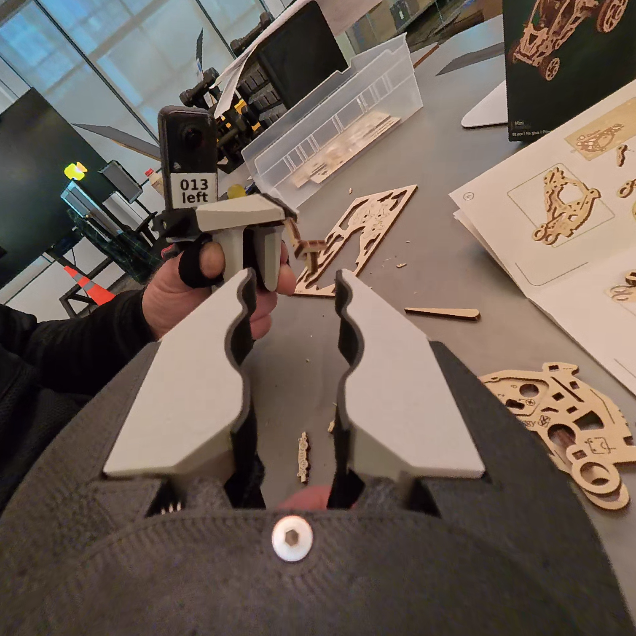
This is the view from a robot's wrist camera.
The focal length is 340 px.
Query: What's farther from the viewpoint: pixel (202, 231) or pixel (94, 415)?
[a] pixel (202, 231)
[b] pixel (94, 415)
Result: a
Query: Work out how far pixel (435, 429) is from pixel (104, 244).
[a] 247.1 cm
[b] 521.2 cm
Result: a
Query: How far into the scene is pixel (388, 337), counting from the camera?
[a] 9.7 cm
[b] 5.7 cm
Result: a
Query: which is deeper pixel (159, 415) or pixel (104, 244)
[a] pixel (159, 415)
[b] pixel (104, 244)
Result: b
